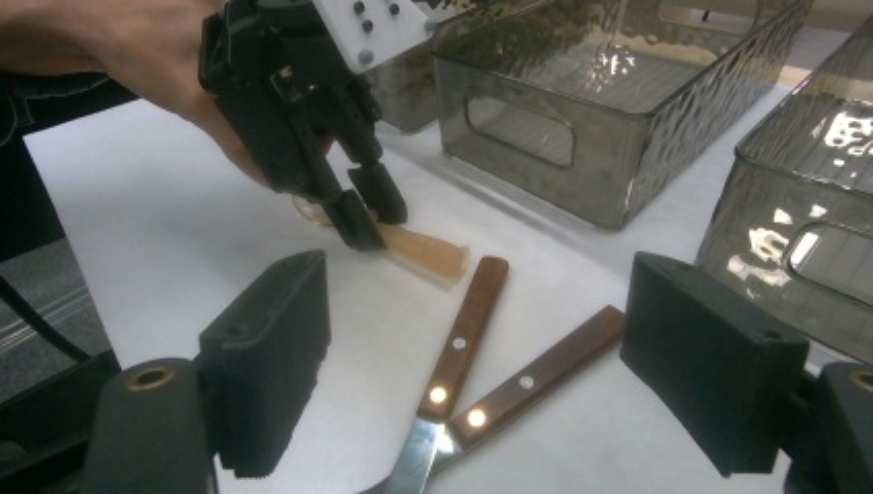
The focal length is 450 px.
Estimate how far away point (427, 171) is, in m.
0.329
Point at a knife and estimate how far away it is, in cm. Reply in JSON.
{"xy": [596, 336], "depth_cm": 20.4}
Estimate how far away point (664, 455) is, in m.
0.174
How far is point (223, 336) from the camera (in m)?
0.067
